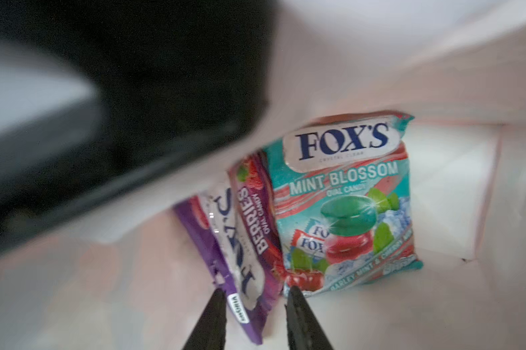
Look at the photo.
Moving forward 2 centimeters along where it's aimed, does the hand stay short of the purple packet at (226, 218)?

Yes

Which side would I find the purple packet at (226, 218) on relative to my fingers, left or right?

Left

